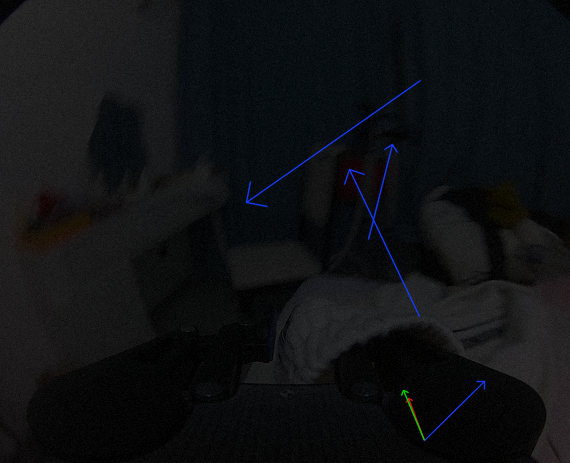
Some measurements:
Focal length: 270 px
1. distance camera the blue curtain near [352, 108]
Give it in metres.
1.31 meters
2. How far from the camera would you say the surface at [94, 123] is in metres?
1.04 meters
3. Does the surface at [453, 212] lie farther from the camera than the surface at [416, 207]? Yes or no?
no
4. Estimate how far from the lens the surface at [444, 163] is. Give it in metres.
1.22 meters
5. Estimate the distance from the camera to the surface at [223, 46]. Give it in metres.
1.35 meters
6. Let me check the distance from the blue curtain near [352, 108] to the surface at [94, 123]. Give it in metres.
1.45 meters
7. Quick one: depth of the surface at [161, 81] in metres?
1.41 meters
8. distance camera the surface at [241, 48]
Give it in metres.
1.34 meters
